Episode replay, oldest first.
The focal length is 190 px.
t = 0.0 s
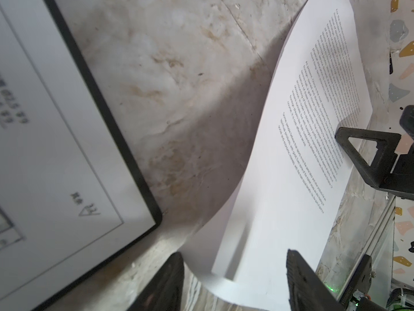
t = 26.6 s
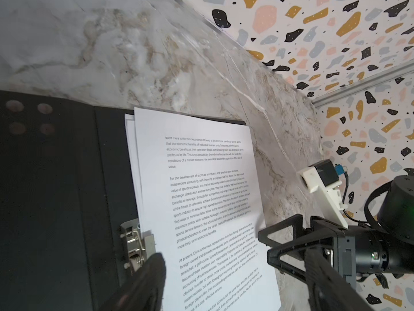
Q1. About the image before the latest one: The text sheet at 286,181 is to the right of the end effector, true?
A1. Yep

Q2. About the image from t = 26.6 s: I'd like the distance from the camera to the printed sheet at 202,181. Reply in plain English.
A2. The distance between the camera and the printed sheet at 202,181 comes out to 0.257 m.

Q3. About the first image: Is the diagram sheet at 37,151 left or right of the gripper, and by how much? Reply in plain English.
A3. Seen from the wrist camera, the diagram sheet at 37,151 is offset from the fingertips by 0.072 m to the left.

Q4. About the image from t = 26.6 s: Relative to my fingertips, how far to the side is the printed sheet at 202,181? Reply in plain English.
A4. The TCP must translate sideways to align with the printed sheet at 202,181, by 0.041 m to the left.

